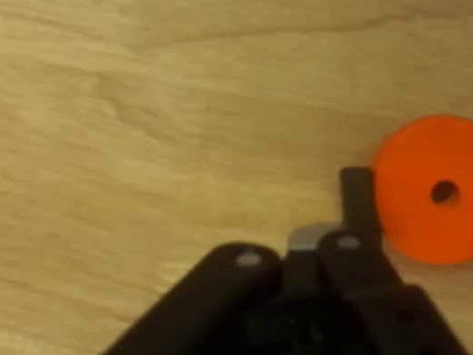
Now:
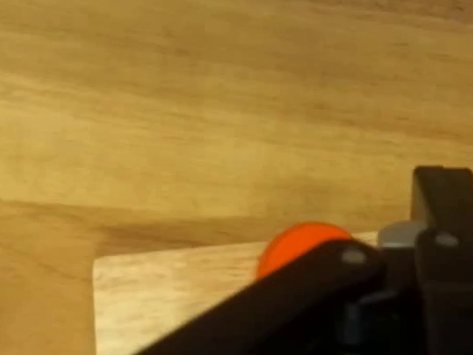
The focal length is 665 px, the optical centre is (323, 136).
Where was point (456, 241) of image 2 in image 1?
on the gripper
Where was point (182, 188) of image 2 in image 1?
out of view
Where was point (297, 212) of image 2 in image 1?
out of view
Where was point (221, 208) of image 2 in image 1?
out of view
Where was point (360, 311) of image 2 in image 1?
on the gripper
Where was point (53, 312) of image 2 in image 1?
out of view
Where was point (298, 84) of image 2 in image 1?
out of view
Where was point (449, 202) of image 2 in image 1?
on the gripper
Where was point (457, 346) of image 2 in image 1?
on the gripper
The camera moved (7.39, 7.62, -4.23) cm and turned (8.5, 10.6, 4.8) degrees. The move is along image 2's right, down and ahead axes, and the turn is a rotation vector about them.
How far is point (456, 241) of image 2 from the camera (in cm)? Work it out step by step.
In image 1: it moves with the camera, so can't triangulate
Estimated depth: about 12.8 cm
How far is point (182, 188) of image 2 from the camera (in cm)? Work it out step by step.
In image 1: out of view, so can't triangulate
Estimated depth: about 22.4 cm
